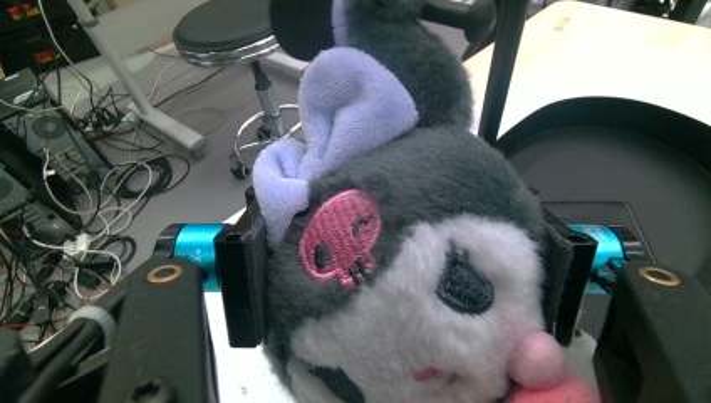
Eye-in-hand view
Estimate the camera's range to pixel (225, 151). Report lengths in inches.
52.6
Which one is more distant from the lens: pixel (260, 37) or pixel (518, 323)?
pixel (260, 37)
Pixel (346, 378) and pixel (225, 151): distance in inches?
53.8
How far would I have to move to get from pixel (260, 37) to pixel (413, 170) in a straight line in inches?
32.3
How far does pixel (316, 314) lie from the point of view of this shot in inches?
3.1
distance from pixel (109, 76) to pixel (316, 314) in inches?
84.2
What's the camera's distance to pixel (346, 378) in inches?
3.0
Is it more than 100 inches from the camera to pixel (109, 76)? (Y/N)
N
